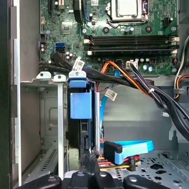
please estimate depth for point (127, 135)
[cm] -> ~33.4 cm
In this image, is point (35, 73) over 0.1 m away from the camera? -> yes
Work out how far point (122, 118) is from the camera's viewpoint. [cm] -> ~33.4 cm
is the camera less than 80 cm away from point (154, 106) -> yes
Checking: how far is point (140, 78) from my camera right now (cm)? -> ~26.5 cm
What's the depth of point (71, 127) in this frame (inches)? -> ~7.0 in
